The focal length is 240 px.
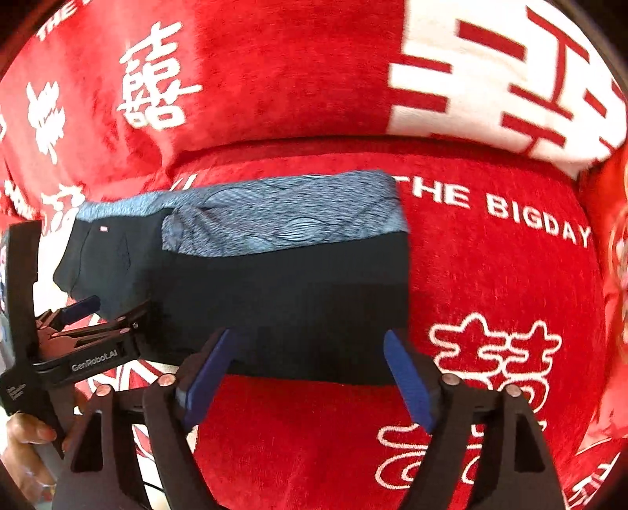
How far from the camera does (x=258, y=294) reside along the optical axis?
0.641 feet

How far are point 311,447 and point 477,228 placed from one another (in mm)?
240

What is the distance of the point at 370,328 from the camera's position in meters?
0.167

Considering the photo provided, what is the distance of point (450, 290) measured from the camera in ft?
0.579

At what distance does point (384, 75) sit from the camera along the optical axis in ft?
0.526

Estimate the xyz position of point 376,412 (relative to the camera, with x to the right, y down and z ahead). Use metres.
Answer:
(0.048, 0.113, 0.155)

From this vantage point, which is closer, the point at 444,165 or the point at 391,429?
the point at 391,429

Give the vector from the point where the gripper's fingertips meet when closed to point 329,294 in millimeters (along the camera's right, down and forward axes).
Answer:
(11, -14, 52)

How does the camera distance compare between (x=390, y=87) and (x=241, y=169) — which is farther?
(x=241, y=169)

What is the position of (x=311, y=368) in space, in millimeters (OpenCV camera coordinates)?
(-1, 77, 166)

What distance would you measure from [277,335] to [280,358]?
1.8 cm

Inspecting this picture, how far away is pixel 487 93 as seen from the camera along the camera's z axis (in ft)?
0.447

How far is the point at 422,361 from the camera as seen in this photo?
0.088 metres

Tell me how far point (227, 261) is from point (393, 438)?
21.0cm

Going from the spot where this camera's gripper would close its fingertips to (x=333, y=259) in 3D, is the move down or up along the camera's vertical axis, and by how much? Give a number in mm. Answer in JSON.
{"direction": "up", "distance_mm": 40}

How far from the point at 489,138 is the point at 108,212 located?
1.900ft

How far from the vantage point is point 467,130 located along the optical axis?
0.619 feet

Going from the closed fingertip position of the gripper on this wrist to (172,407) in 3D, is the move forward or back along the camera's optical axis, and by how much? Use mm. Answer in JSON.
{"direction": "back", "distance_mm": 68}

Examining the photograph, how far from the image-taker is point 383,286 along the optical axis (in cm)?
17.6

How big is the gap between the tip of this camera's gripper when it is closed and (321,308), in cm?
4.9

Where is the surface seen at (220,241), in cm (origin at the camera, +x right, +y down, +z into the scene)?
(-8.9, -2.2, 21.9)

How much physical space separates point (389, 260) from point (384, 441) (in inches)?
5.72

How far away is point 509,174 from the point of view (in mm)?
192

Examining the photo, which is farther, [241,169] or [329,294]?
[241,169]
